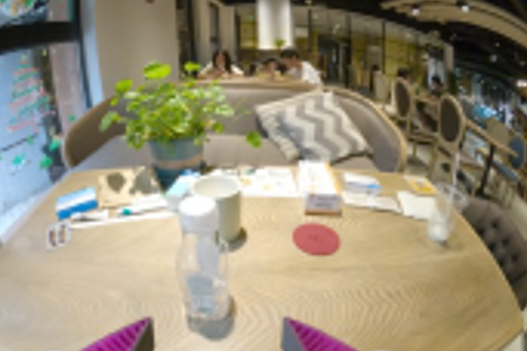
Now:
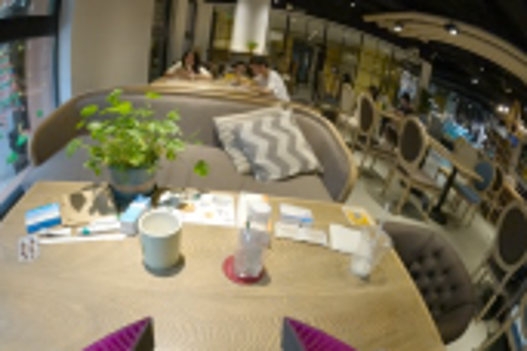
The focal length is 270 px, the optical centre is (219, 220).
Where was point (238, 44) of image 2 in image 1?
[265, 43]
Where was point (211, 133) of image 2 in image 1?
[254, 122]
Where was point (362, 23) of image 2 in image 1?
[381, 10]
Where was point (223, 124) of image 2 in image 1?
[266, 112]
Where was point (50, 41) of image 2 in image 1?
[75, 46]
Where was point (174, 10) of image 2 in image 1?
[196, 15]
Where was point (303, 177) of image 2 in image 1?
[354, 158]
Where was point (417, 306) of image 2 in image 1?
[495, 272]
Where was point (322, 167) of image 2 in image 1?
[371, 148]
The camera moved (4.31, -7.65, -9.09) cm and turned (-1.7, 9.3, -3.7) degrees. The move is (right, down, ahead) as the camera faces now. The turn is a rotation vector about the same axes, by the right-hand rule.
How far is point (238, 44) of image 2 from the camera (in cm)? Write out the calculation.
Match in image 1: (265, 43)
Lens distortion: too large to triangulate
Depth by eye ~ 431.3 cm
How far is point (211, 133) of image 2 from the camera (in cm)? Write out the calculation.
Match in image 1: (254, 122)
Lens distortion: too large to triangulate
Depth by eye ~ 160.7 cm
